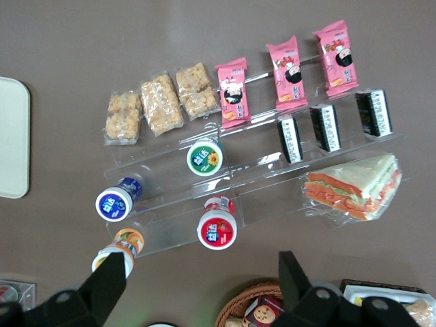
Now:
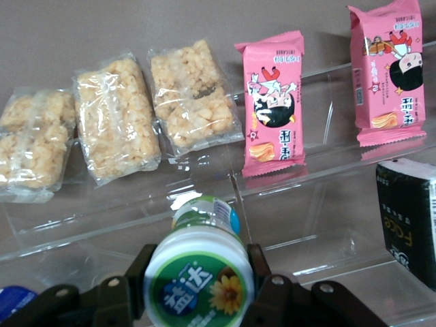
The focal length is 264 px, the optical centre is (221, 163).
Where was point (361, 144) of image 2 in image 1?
[278, 109]
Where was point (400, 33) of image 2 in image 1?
[288, 58]
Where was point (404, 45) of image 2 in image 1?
[290, 63]
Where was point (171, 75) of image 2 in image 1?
[186, 81]
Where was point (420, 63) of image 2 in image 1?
[299, 70]
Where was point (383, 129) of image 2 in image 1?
[286, 102]
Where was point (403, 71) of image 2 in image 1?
[291, 74]
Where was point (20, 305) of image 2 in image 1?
[132, 182]
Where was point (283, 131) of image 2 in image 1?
[238, 106]
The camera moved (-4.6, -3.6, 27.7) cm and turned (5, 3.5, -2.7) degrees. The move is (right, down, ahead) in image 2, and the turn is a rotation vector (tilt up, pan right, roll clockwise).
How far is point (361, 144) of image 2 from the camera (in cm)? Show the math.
Same point in image 1: (278, 109)
Lens distortion: small
With the camera's turn undone = (278, 109) rotated by (-5, -3.5, 2.7) degrees = (263, 135)
Parallax in x = 263 - 361 = -98 px
Pixels from centre = 263 - 221 = 42 px
Depth = (focal length * move right - pixels from centre * move ahead) / parallax = (264 * (-4.6) - 42 * 27.7) / (-98) = (-1214.4 - 1163.4) / (-98) = -2377.8 / (-98) = 24.3 cm
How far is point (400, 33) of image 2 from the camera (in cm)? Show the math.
Same point in image 1: (288, 58)
Lens distortion: small
With the camera's turn undone = (288, 58) rotated by (-5, -3.5, 2.7) degrees = (273, 88)
Parallax in x = 273 - 400 = -127 px
Pixels from centre = 273 - 221 = 52 px
Depth = (focal length * move right - pixels from centre * move ahead) / parallax = (264 * (-4.6) - 52 * 27.7) / (-127) = (-1214.4 - 1440.4) / (-127) = -2654.8 / (-127) = 20.9 cm
